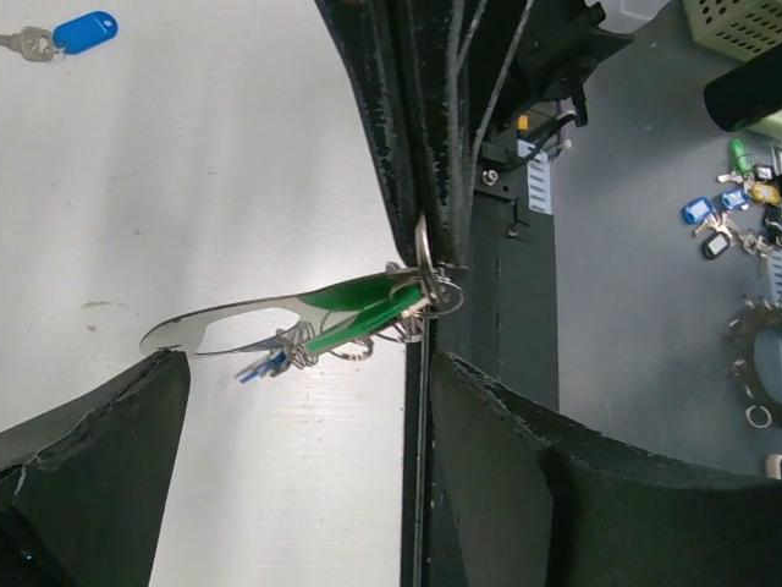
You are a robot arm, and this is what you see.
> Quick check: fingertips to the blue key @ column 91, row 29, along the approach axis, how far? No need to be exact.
Approximately 31 cm.
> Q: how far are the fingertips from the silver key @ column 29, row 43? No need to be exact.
35 cm in a straight line.
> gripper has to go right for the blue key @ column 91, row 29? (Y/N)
N
